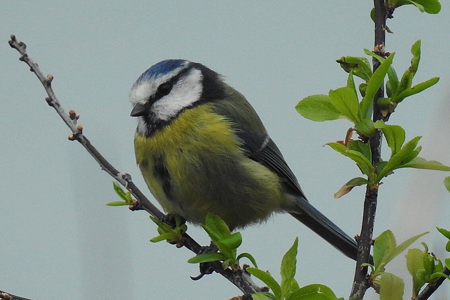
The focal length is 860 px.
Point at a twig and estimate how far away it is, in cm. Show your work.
Position in the image: (120, 176)
Endpoints: (8, 41), (246, 293)
Size in pixels = √((246 − 8)² + (293 − 41)²) = 347 px
True size ≈ 11.1 cm
Depth = focal length × true size ÷ size in pixels = 860 × 11.1 ÷ 347 = 27.5 cm
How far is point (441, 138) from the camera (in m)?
0.28
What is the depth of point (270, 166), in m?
0.36
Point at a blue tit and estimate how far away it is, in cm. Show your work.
Position in the image: (215, 152)
Endpoints: (133, 84), (355, 258)
Size in pixels = √((355 − 133)² + (258 − 84)²) = 282 px
True size ≈ 11.2 cm
Depth = focal length × true size ÷ size in pixels = 860 × 11.2 ÷ 282 = 34.2 cm
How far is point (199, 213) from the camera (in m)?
0.33
